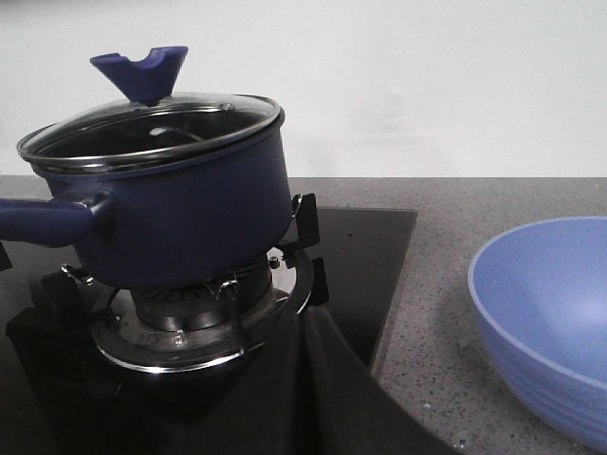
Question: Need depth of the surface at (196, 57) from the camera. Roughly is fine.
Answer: 60 cm

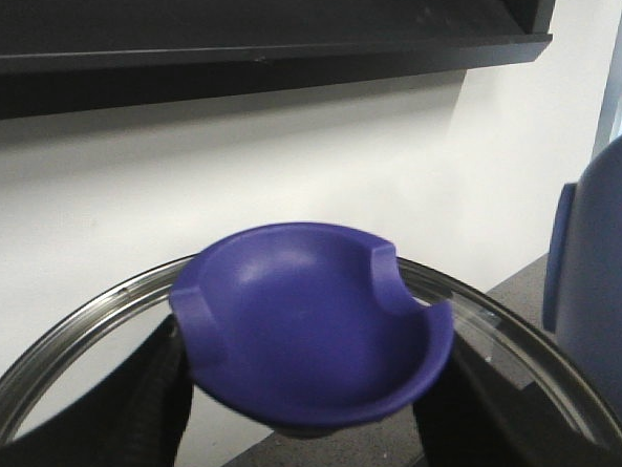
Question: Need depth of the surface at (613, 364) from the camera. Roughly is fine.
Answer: 17 cm

